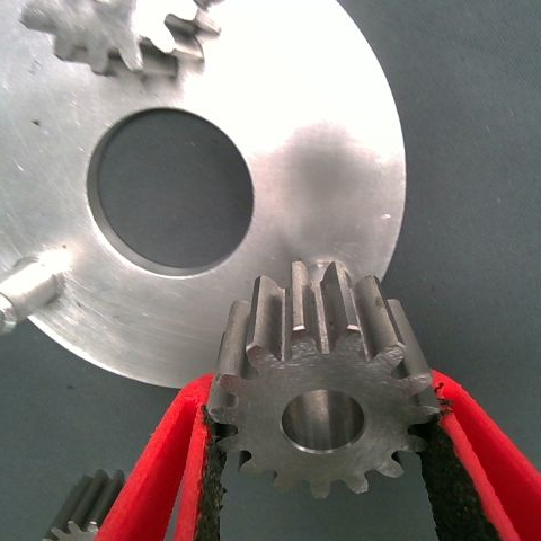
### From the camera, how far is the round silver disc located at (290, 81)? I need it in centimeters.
11.3 centimeters or so.

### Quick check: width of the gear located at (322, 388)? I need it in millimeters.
Probably around 39 millimeters.

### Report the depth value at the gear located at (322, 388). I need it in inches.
Looks like 3.0 inches.

